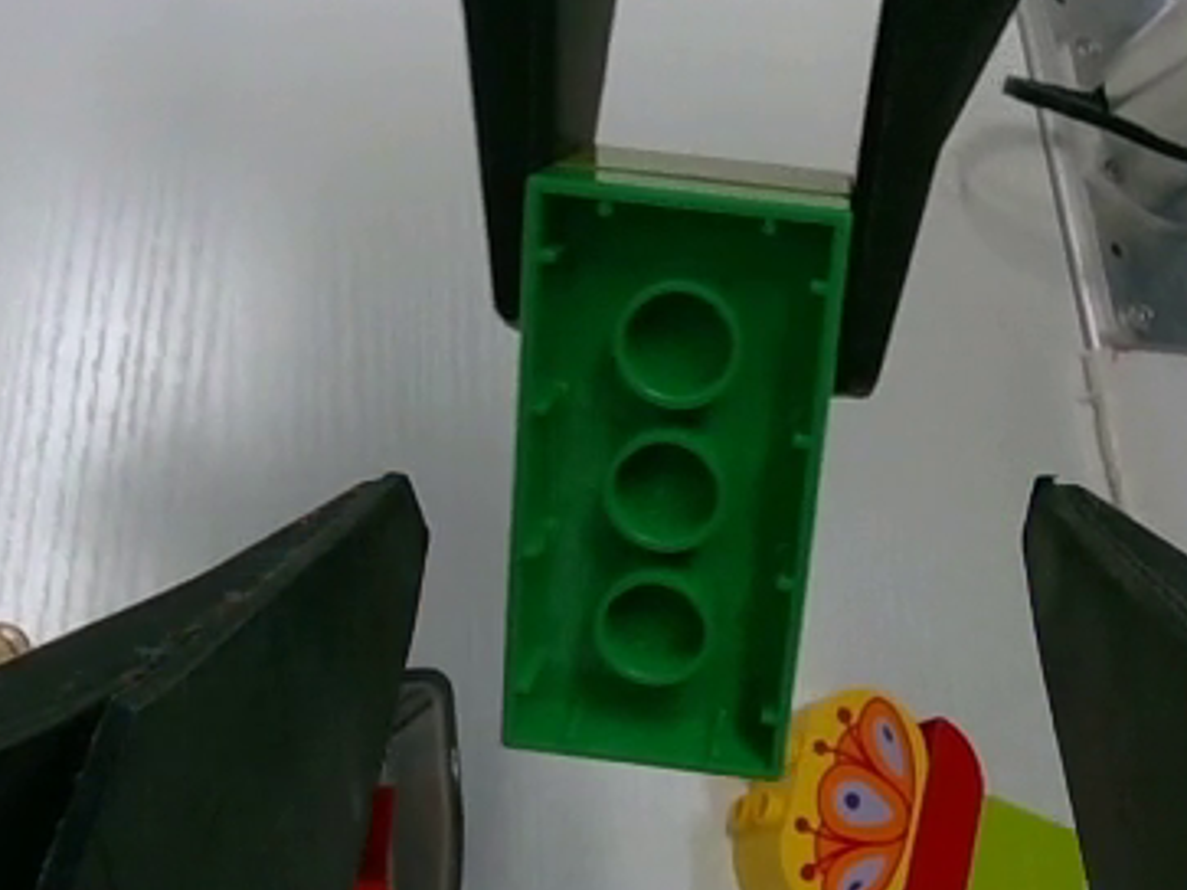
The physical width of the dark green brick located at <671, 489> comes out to 3.1 centimeters.
